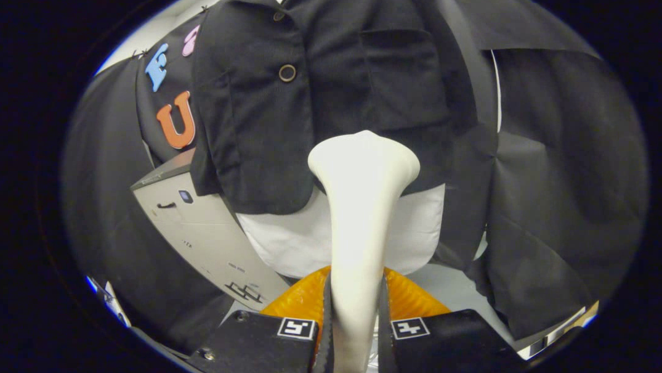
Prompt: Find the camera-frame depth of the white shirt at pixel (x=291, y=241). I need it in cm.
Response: 32.6 cm

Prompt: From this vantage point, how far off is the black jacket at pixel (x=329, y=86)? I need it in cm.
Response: 20.5 cm

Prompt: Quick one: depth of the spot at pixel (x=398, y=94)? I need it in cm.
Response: 19.7 cm

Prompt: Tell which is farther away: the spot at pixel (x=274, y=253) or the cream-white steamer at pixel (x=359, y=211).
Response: the spot at pixel (x=274, y=253)

